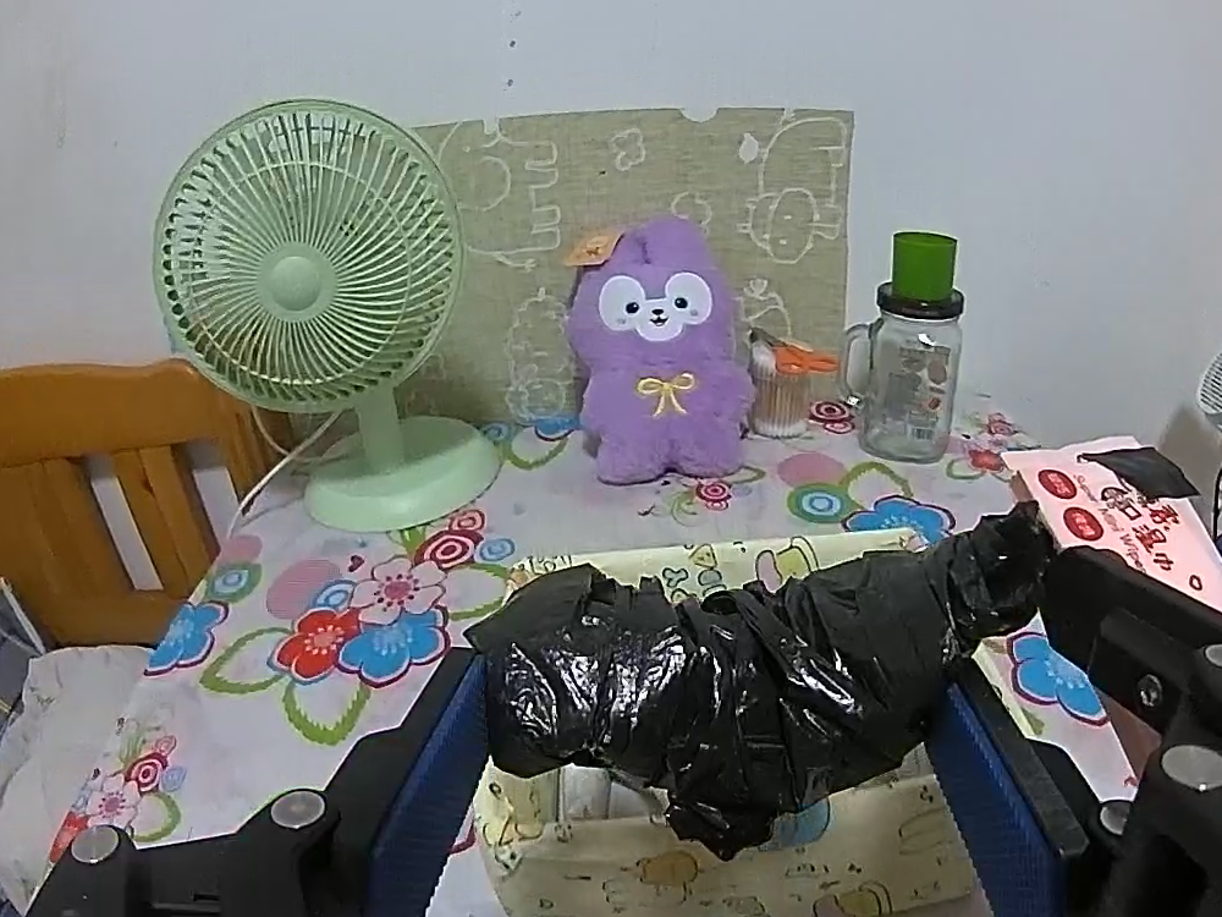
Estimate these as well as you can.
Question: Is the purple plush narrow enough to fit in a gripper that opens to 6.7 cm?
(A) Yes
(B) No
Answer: B

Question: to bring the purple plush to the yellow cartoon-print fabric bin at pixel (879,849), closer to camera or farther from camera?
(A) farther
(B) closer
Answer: B

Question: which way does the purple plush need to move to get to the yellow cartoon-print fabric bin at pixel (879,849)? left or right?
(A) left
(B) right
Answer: B

